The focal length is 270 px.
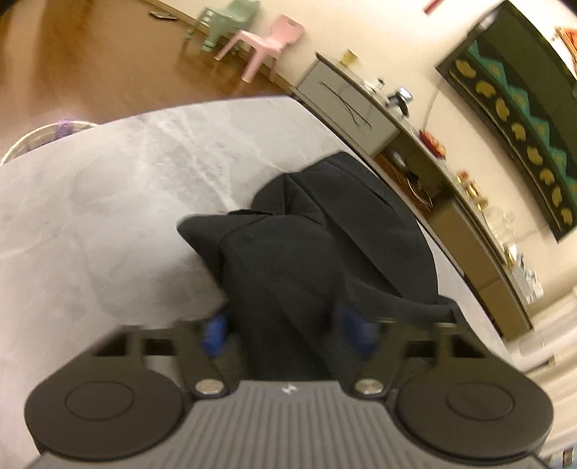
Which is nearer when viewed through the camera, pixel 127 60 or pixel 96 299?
pixel 96 299

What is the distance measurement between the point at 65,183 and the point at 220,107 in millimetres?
241

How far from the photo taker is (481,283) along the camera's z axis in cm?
136.6

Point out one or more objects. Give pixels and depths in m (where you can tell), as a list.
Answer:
- long sideboard (451, 202): 1.307 m
- grey marble table (108, 202): 0.176 m
- black garment (317, 249)

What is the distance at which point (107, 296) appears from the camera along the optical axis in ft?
0.470

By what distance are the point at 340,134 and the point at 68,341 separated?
154.5 cm

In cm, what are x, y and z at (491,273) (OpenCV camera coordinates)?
(122.0, 16.7, 130.8)

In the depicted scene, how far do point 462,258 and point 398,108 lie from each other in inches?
38.99

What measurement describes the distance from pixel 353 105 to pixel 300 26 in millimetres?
845

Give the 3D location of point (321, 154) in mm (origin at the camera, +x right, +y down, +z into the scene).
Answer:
(48, -145, 412)

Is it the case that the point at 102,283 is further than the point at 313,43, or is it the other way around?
the point at 313,43

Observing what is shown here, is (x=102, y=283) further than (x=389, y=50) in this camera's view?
No

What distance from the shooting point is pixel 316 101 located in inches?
55.46

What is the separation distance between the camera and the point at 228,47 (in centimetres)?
148.8

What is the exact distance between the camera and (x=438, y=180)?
146.4 centimetres

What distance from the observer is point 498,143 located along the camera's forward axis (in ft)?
4.053

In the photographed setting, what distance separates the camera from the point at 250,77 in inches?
60.12

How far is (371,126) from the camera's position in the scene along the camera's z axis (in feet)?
4.369
